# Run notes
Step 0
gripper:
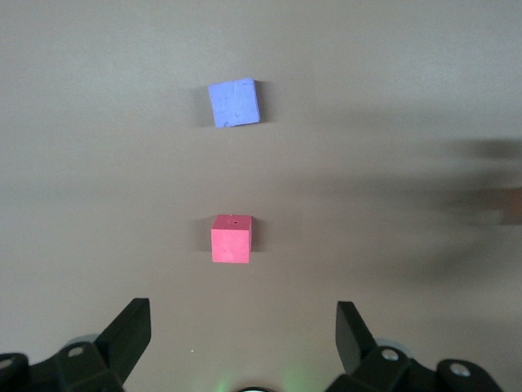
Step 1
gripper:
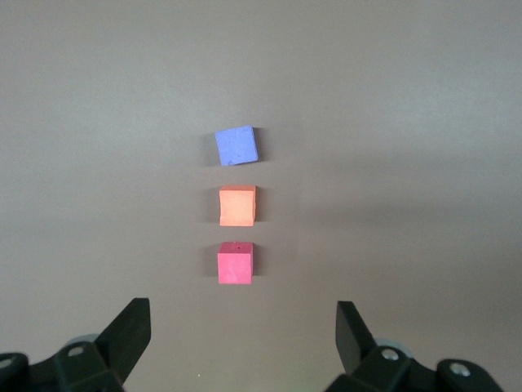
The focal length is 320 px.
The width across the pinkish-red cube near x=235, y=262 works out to 6.5 cm.
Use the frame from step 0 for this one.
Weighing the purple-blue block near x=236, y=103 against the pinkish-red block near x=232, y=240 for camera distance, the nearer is the purple-blue block.
